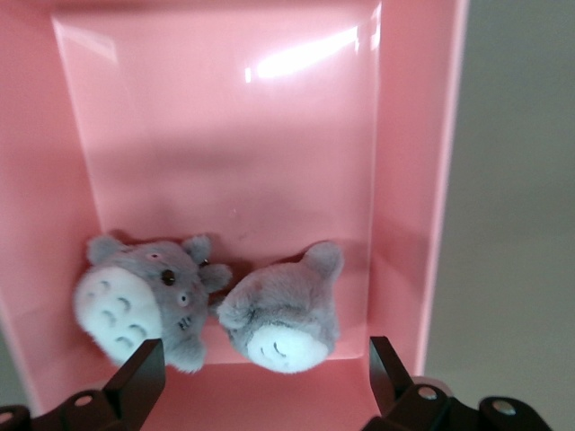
Suppose the lens faces south horizontally: is the plush toy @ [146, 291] more to the east or west of the image centre?
A: west
B: east
=> B
Which way, right or left, should you tell someone standing behind the camera and facing the same way to turn so the plush toy is straight ahead?
A: right
B: left
=> B
